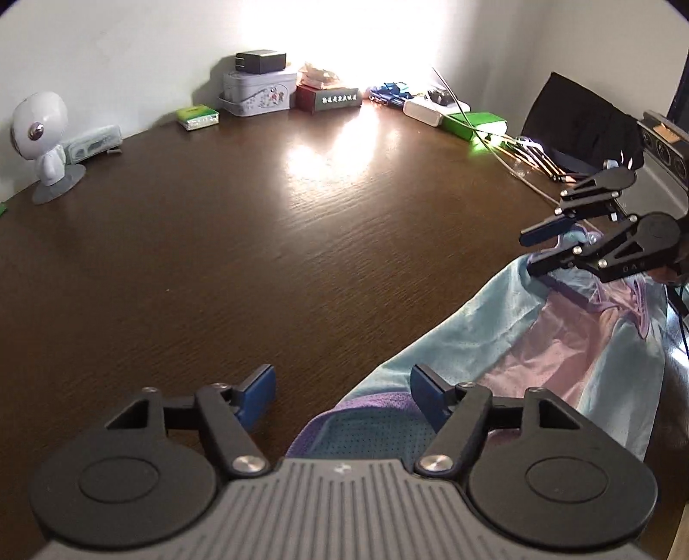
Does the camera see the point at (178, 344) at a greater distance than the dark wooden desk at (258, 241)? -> No.
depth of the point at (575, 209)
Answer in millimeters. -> Estimated at 236 millimeters.
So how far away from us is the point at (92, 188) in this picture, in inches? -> 10.7 inches.
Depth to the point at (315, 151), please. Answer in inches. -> About 13.9 inches.
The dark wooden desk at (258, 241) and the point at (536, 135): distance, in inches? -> Close to 35.7 inches.
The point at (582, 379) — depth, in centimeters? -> Approximately 18.6 centimeters.
